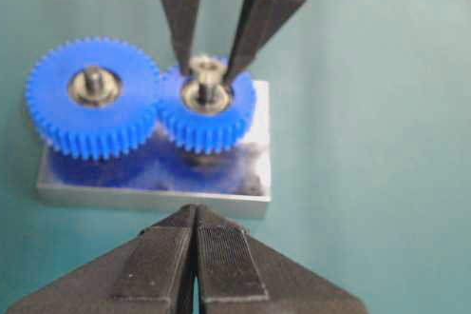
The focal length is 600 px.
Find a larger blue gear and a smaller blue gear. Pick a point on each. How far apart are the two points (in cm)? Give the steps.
Larger blue gear: pixel (84, 131), depth ≈ 34.9 cm
Smaller blue gear: pixel (206, 133), depth ≈ 35.8 cm
Gap across the image ≈ 7.1 cm
Depth gap = 35.8 - 34.9 = 0.9 cm
Distance = √(gap across the image² + depth gap²) = √(7.1² + 0.9²) = 7.2 cm
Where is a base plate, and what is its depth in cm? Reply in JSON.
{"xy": [160, 178], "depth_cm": 39.0}
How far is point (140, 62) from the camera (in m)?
0.379
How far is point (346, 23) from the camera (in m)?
0.498
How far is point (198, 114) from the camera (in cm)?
36.1
